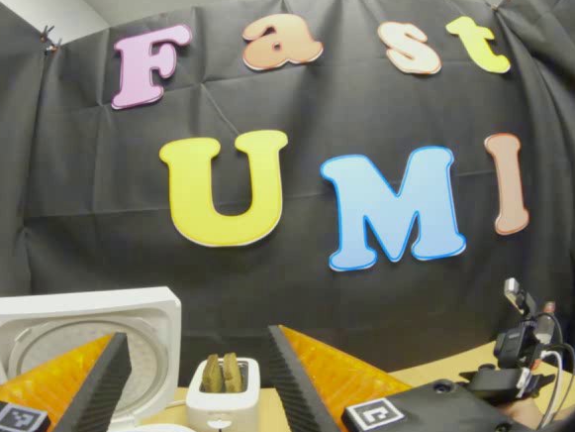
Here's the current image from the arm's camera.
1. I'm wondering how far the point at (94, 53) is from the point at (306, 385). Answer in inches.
49.3
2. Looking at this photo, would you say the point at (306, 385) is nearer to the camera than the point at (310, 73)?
yes
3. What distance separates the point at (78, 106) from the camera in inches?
32.0
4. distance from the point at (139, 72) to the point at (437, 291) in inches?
45.6
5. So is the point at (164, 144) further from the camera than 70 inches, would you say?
no
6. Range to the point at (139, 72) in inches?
32.8
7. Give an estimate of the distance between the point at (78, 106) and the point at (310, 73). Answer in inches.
29.7
